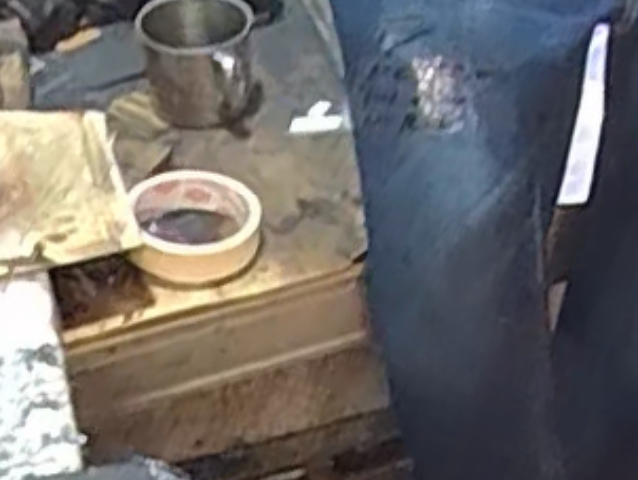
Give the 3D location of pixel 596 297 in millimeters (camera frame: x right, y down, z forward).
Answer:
(201, 41, 876)

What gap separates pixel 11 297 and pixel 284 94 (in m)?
0.341

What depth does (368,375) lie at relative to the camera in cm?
164.4

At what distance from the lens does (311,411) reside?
5.449 ft

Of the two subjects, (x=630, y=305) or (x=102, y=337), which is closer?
(x=102, y=337)

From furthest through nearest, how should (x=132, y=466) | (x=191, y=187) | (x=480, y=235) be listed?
1. (x=191, y=187)
2. (x=480, y=235)
3. (x=132, y=466)

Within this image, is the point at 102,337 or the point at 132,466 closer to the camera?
the point at 132,466

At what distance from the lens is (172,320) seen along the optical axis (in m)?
0.802

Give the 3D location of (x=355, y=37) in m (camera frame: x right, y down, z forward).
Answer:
(0.023, -0.124, 0.755)

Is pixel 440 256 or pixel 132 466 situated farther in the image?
pixel 440 256

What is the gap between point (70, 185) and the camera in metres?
0.798

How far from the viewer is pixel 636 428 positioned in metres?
0.927

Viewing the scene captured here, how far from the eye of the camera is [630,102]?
746 mm

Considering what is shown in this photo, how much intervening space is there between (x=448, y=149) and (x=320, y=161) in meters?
0.178

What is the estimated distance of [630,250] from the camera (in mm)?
836

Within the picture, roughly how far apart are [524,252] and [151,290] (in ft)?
0.787

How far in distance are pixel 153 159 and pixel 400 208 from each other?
0.218 m

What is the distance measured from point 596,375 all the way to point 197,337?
0.309 metres

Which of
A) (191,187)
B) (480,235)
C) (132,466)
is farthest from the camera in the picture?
(191,187)

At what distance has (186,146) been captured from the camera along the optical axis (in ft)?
3.086

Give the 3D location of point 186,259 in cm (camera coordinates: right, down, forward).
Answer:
(-8.5, 1.2, 79.1)

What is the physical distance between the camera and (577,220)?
0.842 metres

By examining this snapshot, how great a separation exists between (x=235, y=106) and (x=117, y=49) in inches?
6.50
